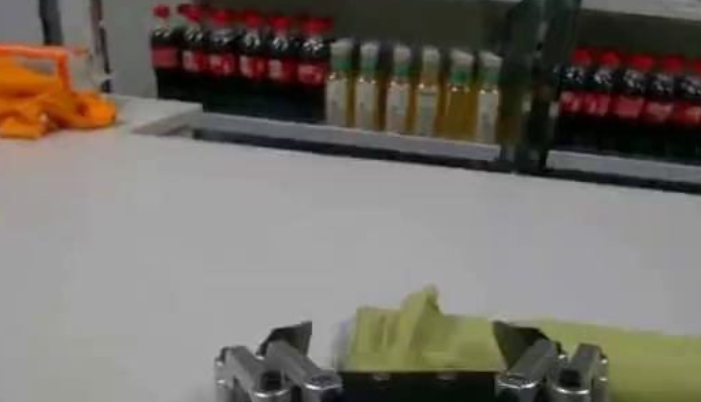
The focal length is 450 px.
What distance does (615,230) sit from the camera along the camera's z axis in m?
0.44

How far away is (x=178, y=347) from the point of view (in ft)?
0.76

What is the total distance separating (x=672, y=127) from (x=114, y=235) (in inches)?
47.25

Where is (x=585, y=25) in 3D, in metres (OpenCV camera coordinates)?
(0.659, -0.493, 1.239)

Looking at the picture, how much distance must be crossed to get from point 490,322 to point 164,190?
32.7cm

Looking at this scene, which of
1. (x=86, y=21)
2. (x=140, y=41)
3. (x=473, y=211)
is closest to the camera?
(x=473, y=211)

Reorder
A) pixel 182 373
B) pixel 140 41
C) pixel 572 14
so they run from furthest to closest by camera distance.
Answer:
pixel 140 41 → pixel 572 14 → pixel 182 373

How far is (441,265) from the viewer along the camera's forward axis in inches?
13.37

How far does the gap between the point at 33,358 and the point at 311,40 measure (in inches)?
38.73

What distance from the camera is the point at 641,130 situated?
3.473 ft

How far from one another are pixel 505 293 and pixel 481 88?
87.0 cm

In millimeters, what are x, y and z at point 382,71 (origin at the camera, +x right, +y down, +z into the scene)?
(81, -313, 1109)

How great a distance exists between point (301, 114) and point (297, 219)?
77.5cm

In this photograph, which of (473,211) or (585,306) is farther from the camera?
(473,211)

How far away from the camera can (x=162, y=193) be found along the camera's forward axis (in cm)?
43.6

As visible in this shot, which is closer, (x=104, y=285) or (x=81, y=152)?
(x=104, y=285)

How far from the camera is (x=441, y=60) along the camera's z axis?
1.10 metres

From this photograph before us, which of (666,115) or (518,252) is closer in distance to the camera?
(518,252)

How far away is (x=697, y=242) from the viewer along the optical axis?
1.388ft

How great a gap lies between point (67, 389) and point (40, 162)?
0.38 m

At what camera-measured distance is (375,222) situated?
40.8 centimetres

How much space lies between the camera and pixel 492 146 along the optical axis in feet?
3.52

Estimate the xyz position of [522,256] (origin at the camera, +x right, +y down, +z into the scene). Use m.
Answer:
(0.143, 0.046, 0.366)
